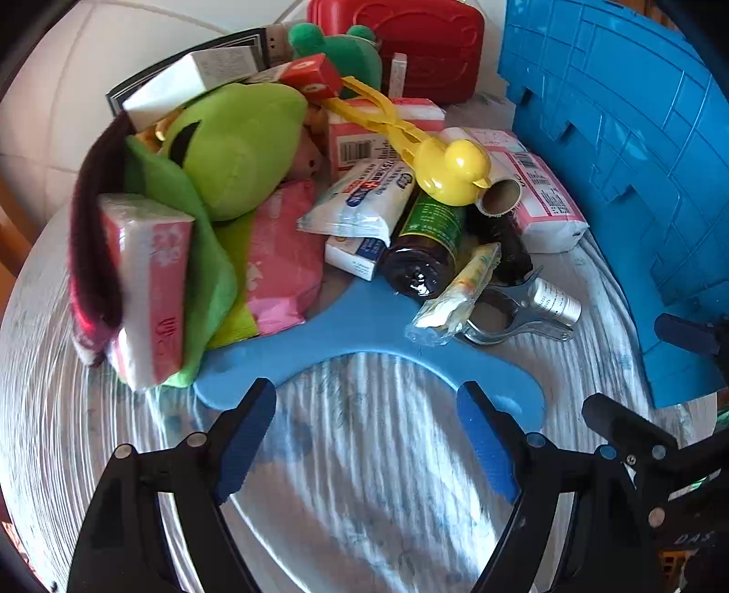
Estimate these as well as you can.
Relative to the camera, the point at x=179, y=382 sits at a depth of 170 mm.
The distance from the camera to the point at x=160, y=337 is 143 mm.
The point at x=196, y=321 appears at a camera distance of 164 mm.
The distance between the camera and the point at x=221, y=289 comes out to 157 mm.
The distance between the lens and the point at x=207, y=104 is 124 mm.
